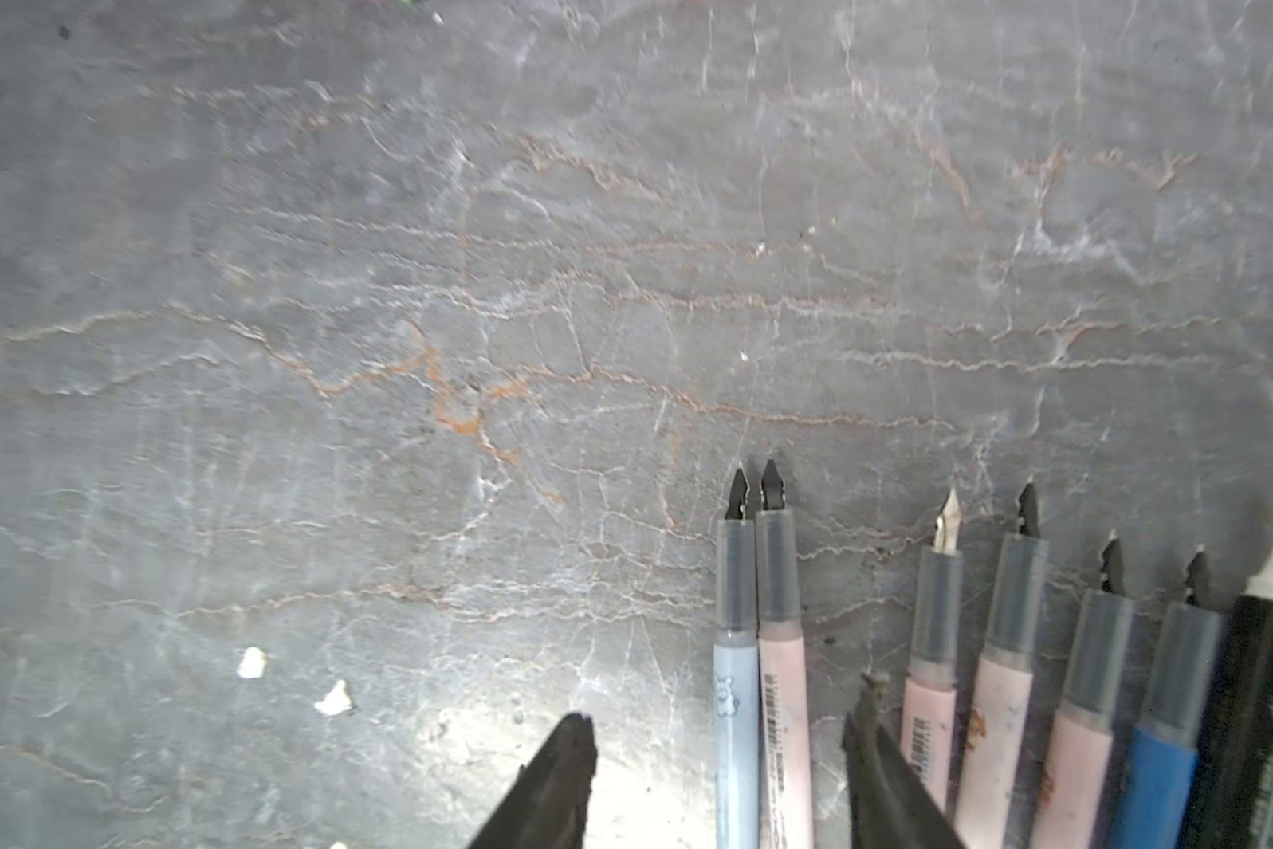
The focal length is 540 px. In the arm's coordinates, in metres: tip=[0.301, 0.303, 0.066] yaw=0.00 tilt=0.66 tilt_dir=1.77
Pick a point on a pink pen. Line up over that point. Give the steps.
Pink pen: at (785, 725)
Going straight down, the gripper lands at: (734, 677)
Offset right in the picture ≈ 0.013 m
Offset up in the picture ≈ -0.012 m
Picture right, in the arm's axes = (cos(yaw), sin(yaw)) = (cos(0.00), sin(0.00)) = (1.000, 0.000)
Picture up, in the arm's axes = (-sin(yaw), cos(yaw)) = (0.000, 1.000)
Move = offset right × picture right + offset up × picture up = 0.013 × (1.000, 0.000) + (-0.012) × (0.000, 1.000) = (0.013, -0.012) m
Goal = tip + move = (0.301, 0.303) + (0.013, -0.012) = (0.314, 0.291) m
Distance to move = √(0.013² + (-0.012)²) = 0.018 m
Lined up before the move (within 0.02 m)? 0.018 < 0.02, so yes
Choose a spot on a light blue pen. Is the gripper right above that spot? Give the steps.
Light blue pen: at (735, 766)
Going straight down, the gripper lands at: (734, 677)
Offset right in the picture ≈ 0.000 m
Offset up in the picture ≈ -0.020 m
Picture right, in the arm's axes = (cos(yaw), sin(yaw)) = (cos(0.00), sin(0.00)) = (1.000, 0.000)
Picture up, in the arm's axes = (-sin(yaw), cos(yaw)) = (0.000, 1.000)
Move = offset right × picture right + offset up × picture up = 0.000 × (1.000, 0.000) + (-0.020) × (0.000, 1.000) = (0.000, -0.020) m
Goal = tip + move = (0.301, 0.303) + (0.000, -0.020) = (0.301, 0.283) m
Distance to move = √(0.000² + (-0.020)²) = 0.02000 m
Lined up (within 0.02 m)? 0.02000 ≥ 0.02, so no
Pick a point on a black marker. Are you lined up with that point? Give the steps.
Black marker: at (1253, 725)
Going straight down, the gripper lands at: (734, 677)
Offset right in the picture ≈ 0.119 m
Offset up in the picture ≈ -0.006 m
Picture right, in the arm's axes = (cos(yaw), sin(yaw)) = (cos(0.00), sin(0.00)) = (1.000, 0.000)
Picture up, in the arm's axes = (-sin(yaw), cos(yaw)) = (0.000, 1.000)
Move = offset right × picture right + offset up × picture up = 0.119 × (1.000, 0.000) + (-0.006) × (0.000, 1.000) = (0.119, -0.006) m
Goal = tip + move = (0.301, 0.303) + (0.119, -0.006) = (0.420, 0.297) m
Distance to move = √(0.119² + (-0.006)²) = 0.119 m
Lined up (within 0.02 m)? 0.119 ≥ 0.02, so no
